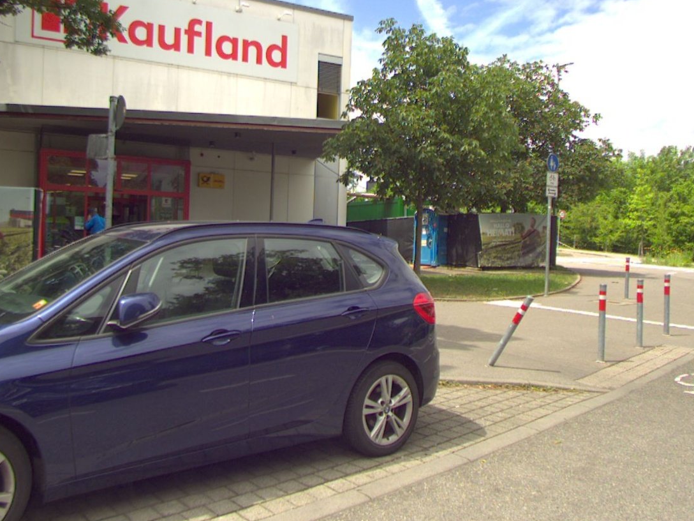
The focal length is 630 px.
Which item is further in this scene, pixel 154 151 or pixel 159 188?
pixel 159 188

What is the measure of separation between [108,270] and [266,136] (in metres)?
18.5

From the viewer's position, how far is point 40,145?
21089mm

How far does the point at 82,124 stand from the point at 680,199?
42.7 meters

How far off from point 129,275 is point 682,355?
765 cm

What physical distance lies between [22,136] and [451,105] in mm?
14611

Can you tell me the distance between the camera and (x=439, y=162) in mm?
15611

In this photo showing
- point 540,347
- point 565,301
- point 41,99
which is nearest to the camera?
point 540,347

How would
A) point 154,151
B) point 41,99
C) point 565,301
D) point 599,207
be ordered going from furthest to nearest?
1. point 599,207
2. point 154,151
3. point 41,99
4. point 565,301

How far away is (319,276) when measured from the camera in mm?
4775

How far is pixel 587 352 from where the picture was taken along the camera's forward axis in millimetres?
8463

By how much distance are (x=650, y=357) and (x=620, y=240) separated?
45548 mm

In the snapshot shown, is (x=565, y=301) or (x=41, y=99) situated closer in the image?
(x=565, y=301)

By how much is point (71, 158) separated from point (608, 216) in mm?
44210

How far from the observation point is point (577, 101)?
925 inches

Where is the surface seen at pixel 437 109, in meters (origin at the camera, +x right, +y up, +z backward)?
(2.43, 3.96, -17.39)

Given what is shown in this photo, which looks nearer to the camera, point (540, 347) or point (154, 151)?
point (540, 347)

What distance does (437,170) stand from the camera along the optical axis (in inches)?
582

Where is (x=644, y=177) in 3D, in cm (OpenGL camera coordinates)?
(2273, 618, -5080)

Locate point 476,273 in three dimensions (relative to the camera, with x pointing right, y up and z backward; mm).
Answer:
(3924, -370, -19834)

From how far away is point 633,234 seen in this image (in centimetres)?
5311

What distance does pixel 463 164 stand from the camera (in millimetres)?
15772

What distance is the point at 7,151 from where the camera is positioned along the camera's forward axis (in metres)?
20.6
